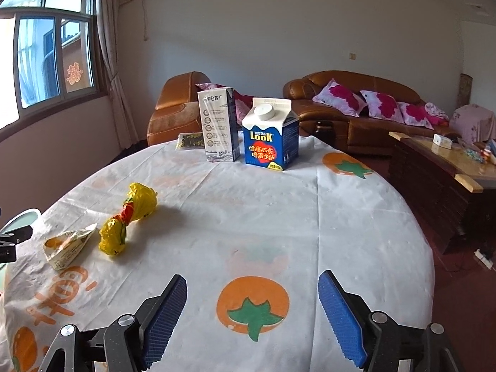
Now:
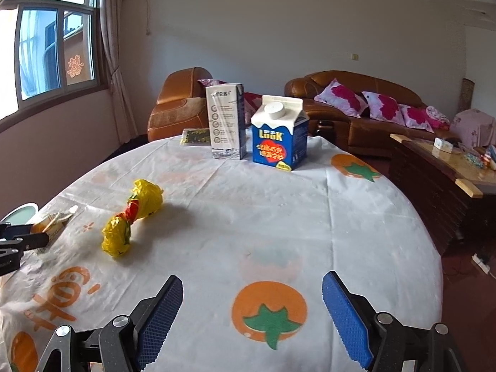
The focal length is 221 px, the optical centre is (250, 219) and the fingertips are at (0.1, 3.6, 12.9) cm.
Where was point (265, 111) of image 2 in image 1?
[255, 113]
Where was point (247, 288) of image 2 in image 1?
[233, 283]
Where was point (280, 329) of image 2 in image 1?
[262, 322]
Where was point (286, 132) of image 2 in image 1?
[275, 133]
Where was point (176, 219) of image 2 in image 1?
[169, 220]
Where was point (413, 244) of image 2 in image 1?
[402, 238]
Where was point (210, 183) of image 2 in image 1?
[203, 185]
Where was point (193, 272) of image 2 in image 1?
[183, 269]
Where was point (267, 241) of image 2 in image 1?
[255, 238]
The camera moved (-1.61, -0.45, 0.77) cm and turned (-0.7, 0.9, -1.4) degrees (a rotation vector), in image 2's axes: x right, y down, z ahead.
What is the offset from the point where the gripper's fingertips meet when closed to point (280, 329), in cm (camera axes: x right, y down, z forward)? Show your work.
Same point in image 1: (262, 322)
Lens distortion: too large to triangulate
Depth ≈ 13.6 cm
Right of the camera ≈ 2.1 cm
Down from the camera ≈ 7.5 cm
From the fingertips = (right, down, depth) - fingertips = (2.1, 7.5, 13.6) - (0.1, 3.6, 12.9) = (2.0, 3.9, 0.7) cm
Between the fingers? no
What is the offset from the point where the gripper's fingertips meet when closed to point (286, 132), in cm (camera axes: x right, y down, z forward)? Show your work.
Same point in image 1: (275, 133)
Lens distortion: too large to triangulate
Depth ≈ 30.6 cm
Right of the camera ≈ 5.3 cm
Down from the camera ≈ -12.8 cm
From the fingertips = (right, down, depth) - fingertips = (5.3, -12.8, 30.6) - (0.1, 3.6, 12.9) = (5.2, -16.4, 17.7) cm
Between the fingers? no
